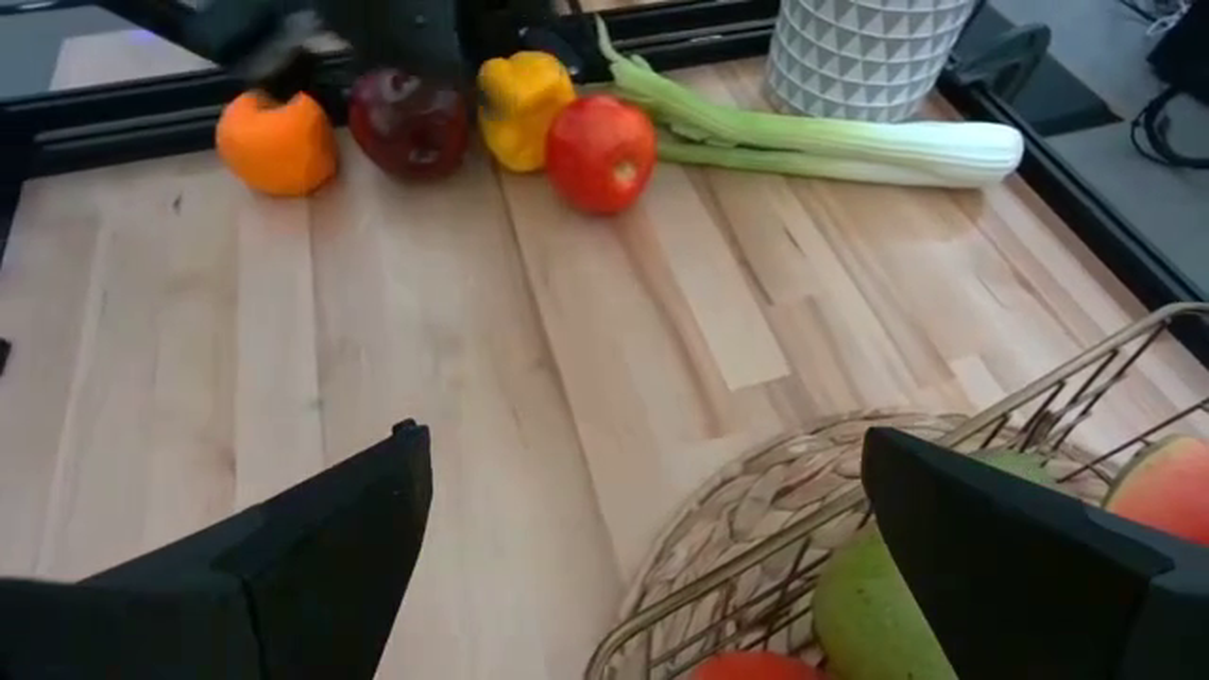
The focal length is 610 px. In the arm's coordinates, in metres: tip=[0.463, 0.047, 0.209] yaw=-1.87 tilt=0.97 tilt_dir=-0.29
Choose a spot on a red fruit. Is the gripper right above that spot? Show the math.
Red fruit: at (601, 152)
Where the gripper would land: (625, 647)
Offset right in the picture ≈ -0.012 m
Offset up in the picture ≈ 0.274 m
Picture right, in the arm's axes = (cos(yaw), sin(yaw)) = (cos(-1.87), sin(-1.87)) = (-0.295, -0.956)
Picture up, in the arm's axes = (-sin(yaw), cos(yaw)) = (0.956, -0.295)
Move = offset right * picture right + offset up * picture up = -0.012 * (-0.295, -0.956) + 0.274 * (0.956, -0.295) = (0.265, -0.069) m
Goal = tip + move = (0.463, 0.047) + (0.265, -0.069) = (0.728, -0.022) m
Length of the move = sqrt(0.265^2 + (-0.069)^2) = 0.274 m
Lined up (within 0.02 m)? 0.274 >= 0.02, so no
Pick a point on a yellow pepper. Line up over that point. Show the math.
Yellow pepper: at (524, 106)
Where the gripper would land: (625, 647)
Offset right in the picture ≈ -0.066 m
Offset up in the picture ≈ 0.321 m
Picture right, in the arm's axes = (cos(yaw), sin(yaw)) = (cos(-1.87), sin(-1.87)) = (-0.295, -0.956)
Picture up, in the arm's axes = (-sin(yaw), cos(yaw)) = (0.956, -0.295)
Move = offset right * picture right + offset up * picture up = -0.066 * (-0.295, -0.956) + 0.321 * (0.956, -0.295) = (0.326, -0.032) m
Goal = tip + move = (0.463, 0.047) + (0.326, -0.032) = (0.789, 0.015) m
Length of the move = sqrt(0.326^2 + (-0.032)^2) = 0.328 m
Lined up before moving (within 0.02 m)? 0.328 >= 0.02, so no
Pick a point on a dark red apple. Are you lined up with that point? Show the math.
Dark red apple: at (412, 116)
Where the gripper would land: (625, 647)
Offset right in the picture ≈ -0.140 m
Offset up in the picture ≈ 0.311 m
Picture right, in the arm's axes = (cos(yaw), sin(yaw)) = (cos(-1.87), sin(-1.87)) = (-0.295, -0.956)
Picture up, in the arm's axes = (-sin(yaw), cos(yaw)) = (0.956, -0.295)
Move = offset right * picture right + offset up * picture up = -0.140 * (-0.295, -0.956) + 0.311 * (0.956, -0.295) = (0.339, 0.042) m
Goal = tip + move = (0.463, 0.047) + (0.339, 0.042) = (0.802, 0.089) m
Length of the move = sqrt(0.339^2 + 0.042^2) = 0.342 m
Lined up (within 0.02 m)? 0.342 >= 0.02, so no
